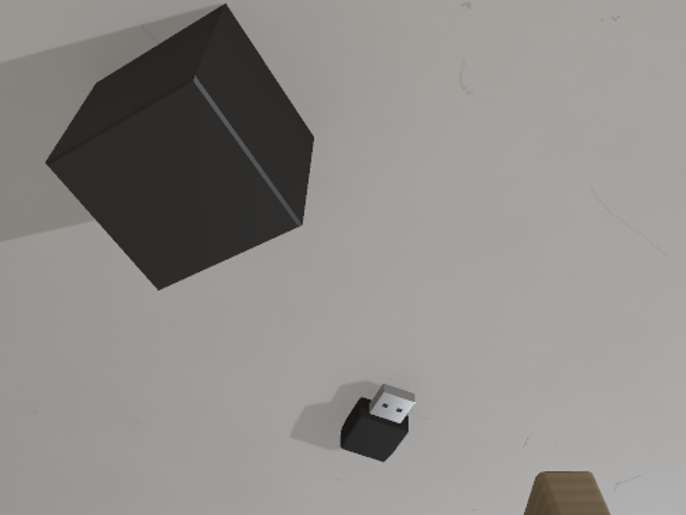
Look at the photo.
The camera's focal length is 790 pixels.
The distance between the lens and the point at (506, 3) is 19.7cm.
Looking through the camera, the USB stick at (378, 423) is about 27.8cm away.
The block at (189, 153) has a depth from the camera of 17.5cm.
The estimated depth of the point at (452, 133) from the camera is 21.9cm.
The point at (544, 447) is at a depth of 29.6cm.
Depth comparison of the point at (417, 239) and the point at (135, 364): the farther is the point at (135, 364).
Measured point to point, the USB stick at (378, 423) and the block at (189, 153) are 13.9cm apart.
